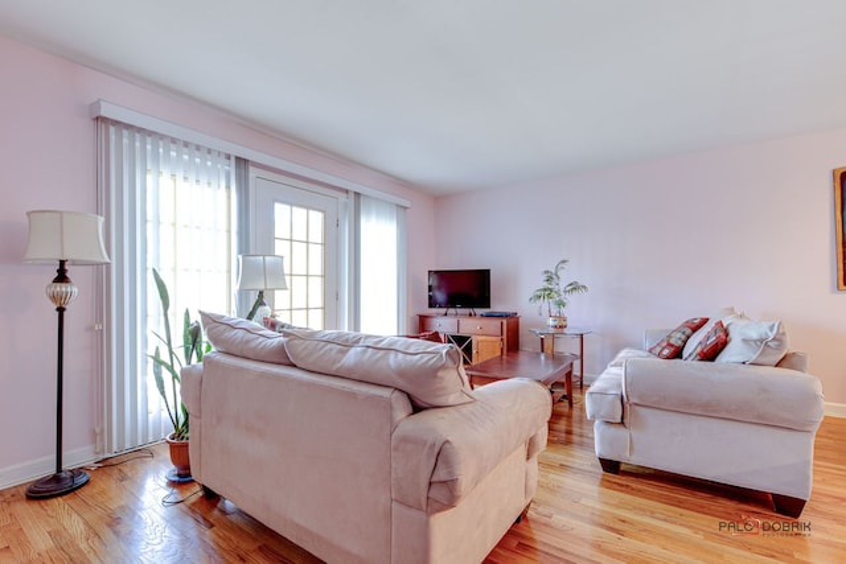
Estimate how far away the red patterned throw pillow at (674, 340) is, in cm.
263.2
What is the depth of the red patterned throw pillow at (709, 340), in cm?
210.5
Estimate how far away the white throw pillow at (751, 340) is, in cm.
192.3
